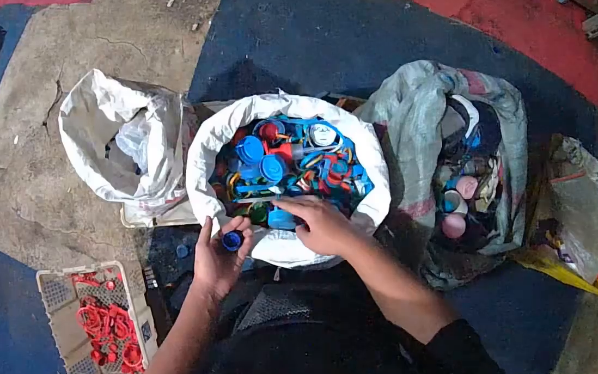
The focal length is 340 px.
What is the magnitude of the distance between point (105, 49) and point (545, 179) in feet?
6.257

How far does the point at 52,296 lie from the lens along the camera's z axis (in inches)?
31.83

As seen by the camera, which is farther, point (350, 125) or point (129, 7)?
point (129, 7)

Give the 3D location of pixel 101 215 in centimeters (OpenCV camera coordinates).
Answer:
(-89.6, 11.9, 132.8)

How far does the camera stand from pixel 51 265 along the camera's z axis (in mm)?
1336

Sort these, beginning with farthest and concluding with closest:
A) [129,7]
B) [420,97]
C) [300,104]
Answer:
1. [129,7]
2. [420,97]
3. [300,104]

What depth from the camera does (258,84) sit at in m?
1.426

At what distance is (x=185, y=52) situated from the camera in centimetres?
135.7

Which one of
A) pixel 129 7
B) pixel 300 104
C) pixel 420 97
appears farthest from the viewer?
pixel 129 7

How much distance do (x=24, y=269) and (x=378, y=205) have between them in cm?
181.3

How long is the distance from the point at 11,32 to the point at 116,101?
1477 millimetres

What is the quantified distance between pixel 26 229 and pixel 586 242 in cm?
245.6

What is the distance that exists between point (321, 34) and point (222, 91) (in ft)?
1.732

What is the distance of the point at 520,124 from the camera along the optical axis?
0.743 metres

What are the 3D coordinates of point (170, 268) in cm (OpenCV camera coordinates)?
(-58.1, 36.7, 140.8)

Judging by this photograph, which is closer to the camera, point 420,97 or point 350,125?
point 350,125

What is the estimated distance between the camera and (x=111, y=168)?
691 millimetres

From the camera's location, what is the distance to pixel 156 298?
0.950 metres

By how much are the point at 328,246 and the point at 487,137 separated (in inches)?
23.45

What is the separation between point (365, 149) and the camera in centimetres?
63.3

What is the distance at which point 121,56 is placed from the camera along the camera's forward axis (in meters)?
1.334

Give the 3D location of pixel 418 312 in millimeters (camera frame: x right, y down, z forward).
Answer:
(178, 181, 446)
